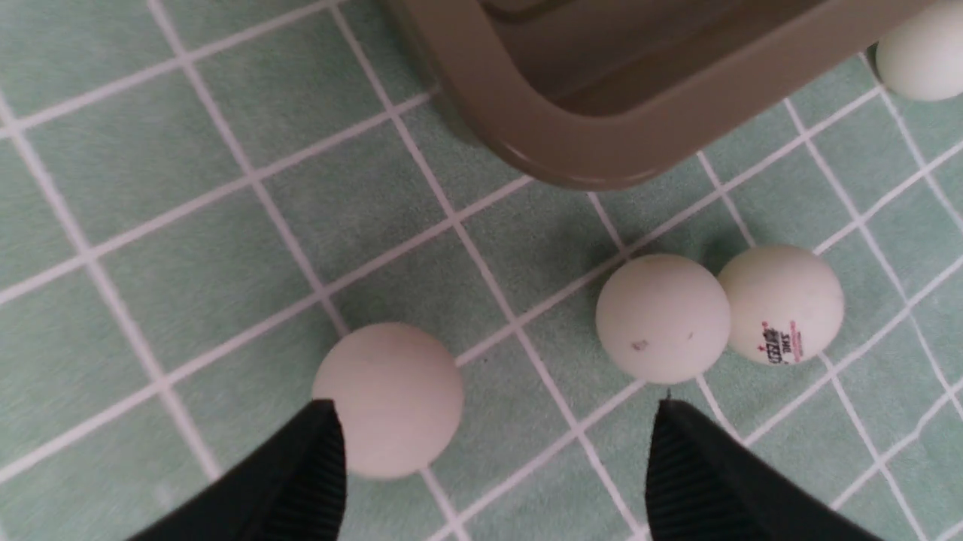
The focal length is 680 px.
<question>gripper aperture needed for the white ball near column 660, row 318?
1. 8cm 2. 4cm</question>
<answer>2. 4cm</answer>
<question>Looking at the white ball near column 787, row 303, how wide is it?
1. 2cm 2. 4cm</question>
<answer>2. 4cm</answer>
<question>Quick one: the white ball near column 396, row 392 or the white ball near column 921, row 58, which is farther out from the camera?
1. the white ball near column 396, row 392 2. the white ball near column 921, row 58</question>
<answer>2. the white ball near column 921, row 58</answer>
